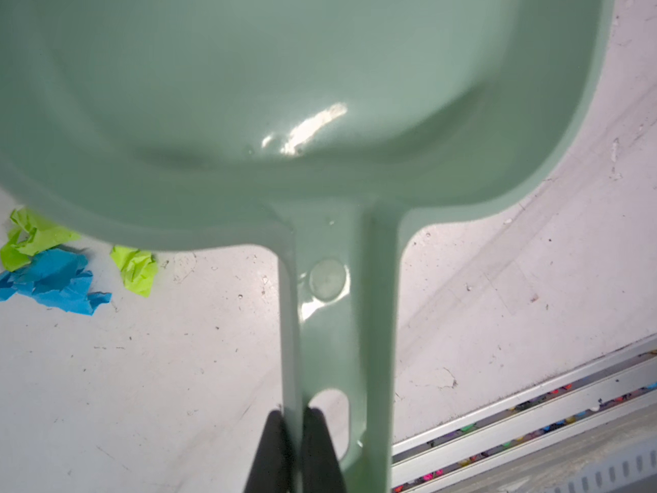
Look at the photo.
How far does pixel (137, 331) lie from the point of view of this shot, in m? Digits only.
Answer: 0.191
Which is closest to the camera between pixel (272, 478) and pixel (185, 422)?
Answer: pixel (272, 478)
Of the two, pixel (9, 404) and pixel (393, 38), which is closest to the camera?
Answer: pixel (393, 38)
